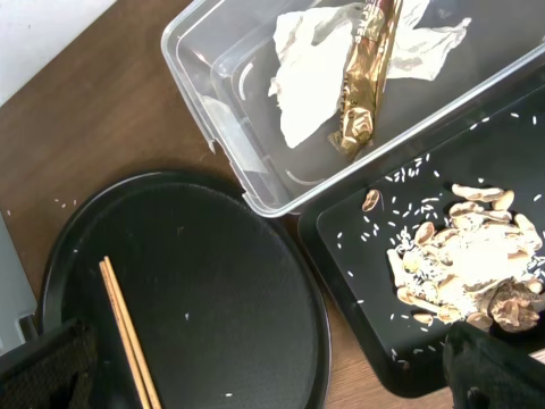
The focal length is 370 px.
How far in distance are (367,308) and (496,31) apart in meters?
0.273

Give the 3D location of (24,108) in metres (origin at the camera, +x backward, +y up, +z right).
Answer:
(-0.489, 0.130, -0.335)

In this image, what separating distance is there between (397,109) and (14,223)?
50.4 centimetres

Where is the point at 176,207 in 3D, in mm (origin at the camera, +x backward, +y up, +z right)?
(-413, -3, -108)

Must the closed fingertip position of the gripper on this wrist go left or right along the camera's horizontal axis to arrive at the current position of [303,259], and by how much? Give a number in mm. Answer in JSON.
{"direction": "right", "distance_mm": 32}

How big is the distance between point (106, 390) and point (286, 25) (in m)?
0.460

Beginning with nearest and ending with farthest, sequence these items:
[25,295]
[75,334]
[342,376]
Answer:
[75,334] < [342,376] < [25,295]

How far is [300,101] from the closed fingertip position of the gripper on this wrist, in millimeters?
274

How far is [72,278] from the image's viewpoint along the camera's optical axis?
45.8cm

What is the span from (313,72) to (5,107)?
44.1 cm

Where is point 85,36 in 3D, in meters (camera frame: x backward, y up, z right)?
(-0.459, 0.212, -0.236)

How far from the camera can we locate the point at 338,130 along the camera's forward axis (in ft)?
1.170

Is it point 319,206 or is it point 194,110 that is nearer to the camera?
point 194,110

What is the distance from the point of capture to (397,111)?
13.46 inches

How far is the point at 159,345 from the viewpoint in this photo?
1.378ft

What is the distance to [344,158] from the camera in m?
0.356

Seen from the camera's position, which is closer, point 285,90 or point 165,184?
point 285,90

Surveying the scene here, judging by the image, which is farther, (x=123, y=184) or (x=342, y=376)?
(x=123, y=184)

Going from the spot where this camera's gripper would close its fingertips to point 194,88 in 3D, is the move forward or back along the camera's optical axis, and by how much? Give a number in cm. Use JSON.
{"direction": "forward", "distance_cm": 21.1}

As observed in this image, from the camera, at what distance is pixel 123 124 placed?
1.449 feet

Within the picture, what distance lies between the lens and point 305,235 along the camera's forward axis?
0.362m

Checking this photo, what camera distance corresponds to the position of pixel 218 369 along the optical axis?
0.398 m

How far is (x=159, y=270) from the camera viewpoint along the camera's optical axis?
42.0cm

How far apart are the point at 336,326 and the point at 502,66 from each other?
27.8cm

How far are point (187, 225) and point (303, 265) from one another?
136 millimetres

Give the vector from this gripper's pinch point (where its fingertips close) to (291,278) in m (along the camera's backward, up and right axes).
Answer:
(-0.279, -0.041, 0.020)

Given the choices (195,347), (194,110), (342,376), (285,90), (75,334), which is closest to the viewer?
(75,334)
